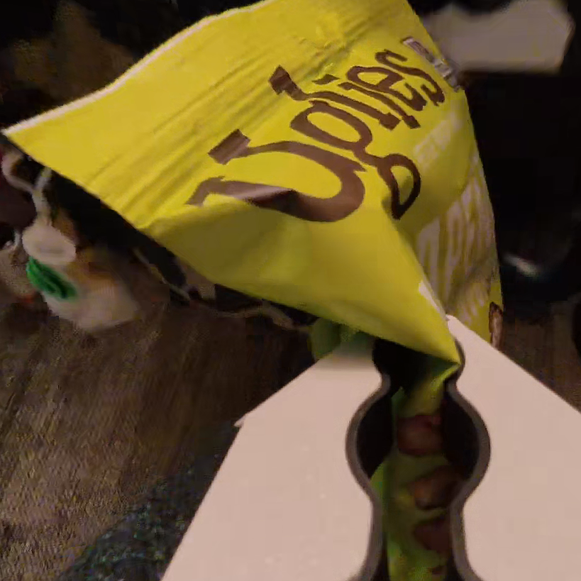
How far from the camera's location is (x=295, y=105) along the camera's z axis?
124 millimetres

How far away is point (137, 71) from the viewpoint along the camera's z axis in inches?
4.53

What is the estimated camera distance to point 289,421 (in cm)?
9.8

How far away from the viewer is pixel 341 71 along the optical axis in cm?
13.7

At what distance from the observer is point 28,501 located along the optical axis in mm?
910

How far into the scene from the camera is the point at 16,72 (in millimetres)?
371

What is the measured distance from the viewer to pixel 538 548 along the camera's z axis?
65mm

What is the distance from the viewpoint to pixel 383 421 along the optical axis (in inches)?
3.94
